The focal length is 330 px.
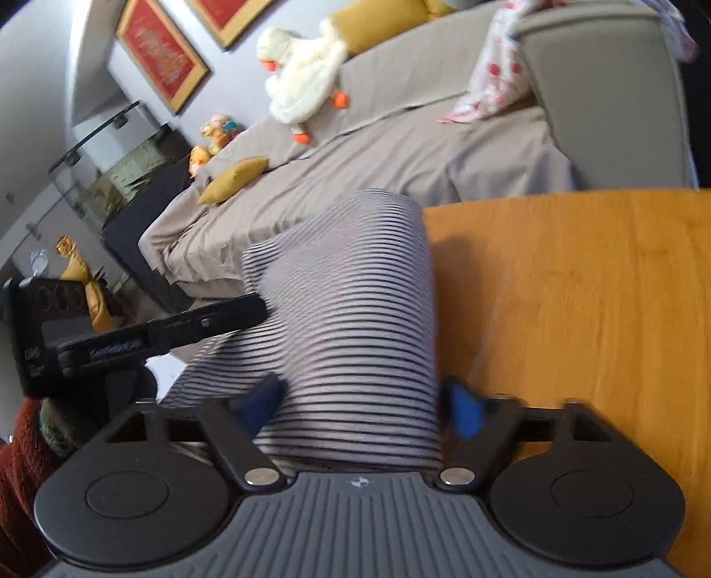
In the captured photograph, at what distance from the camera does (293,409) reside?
114mm

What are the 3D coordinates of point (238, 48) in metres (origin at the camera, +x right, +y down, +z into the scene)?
(-0.682, -1.420, 1.362)

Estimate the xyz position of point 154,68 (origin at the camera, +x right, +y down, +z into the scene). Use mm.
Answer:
(-1552, -1761, 1664)

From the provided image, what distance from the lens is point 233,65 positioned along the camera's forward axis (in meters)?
1.475

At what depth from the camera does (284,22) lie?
1.160 metres

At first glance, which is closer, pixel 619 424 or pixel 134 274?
pixel 619 424

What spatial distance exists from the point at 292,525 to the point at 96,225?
9.394ft

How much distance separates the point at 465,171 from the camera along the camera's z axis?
1.735ft

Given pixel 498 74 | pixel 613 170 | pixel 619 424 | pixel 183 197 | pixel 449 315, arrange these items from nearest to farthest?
pixel 619 424
pixel 449 315
pixel 613 170
pixel 498 74
pixel 183 197

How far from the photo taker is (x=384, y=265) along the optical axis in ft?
0.503

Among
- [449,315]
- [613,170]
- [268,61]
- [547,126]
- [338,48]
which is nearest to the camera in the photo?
[449,315]

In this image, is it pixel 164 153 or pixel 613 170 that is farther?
pixel 164 153

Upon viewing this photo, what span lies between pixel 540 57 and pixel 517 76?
203mm

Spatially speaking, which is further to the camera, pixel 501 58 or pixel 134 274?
pixel 134 274

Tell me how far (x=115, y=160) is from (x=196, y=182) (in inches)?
42.90

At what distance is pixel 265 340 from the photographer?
0.545 feet

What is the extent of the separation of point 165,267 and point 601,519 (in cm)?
225.4

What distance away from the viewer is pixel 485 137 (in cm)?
53.7

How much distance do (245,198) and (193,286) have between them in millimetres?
846

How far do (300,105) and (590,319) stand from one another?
4.606 ft

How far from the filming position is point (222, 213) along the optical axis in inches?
57.04

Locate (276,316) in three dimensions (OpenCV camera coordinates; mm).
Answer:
(-47, 8, 182)

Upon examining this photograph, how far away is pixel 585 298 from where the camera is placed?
15.5 centimetres
